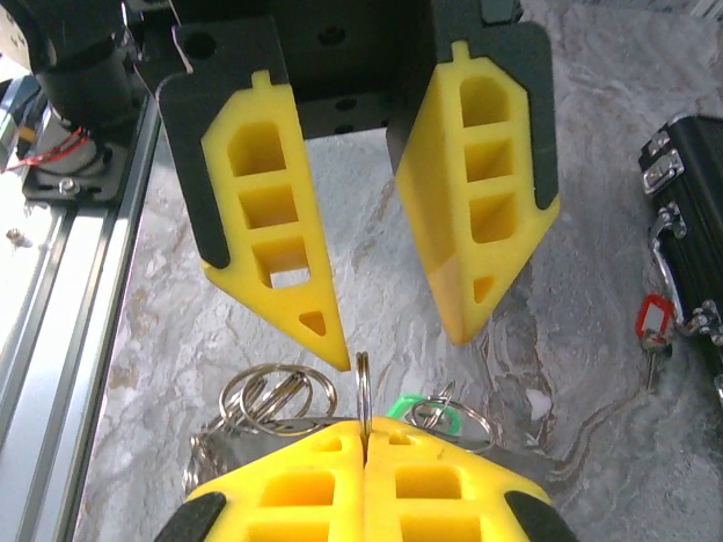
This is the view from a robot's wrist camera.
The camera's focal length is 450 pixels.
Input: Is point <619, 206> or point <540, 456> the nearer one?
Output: Point <540, 456>
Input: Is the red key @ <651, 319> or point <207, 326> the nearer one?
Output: Point <207, 326>
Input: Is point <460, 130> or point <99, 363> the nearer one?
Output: Point <460, 130>
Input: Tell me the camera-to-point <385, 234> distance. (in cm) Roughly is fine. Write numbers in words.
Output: Thirty-seven centimetres
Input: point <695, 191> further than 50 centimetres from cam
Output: No
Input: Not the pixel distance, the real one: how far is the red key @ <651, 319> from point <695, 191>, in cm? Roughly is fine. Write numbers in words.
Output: Eleven centimetres
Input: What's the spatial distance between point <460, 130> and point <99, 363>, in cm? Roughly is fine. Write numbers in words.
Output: Twenty-nine centimetres
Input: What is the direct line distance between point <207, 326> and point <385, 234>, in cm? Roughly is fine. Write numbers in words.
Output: Sixteen centimetres
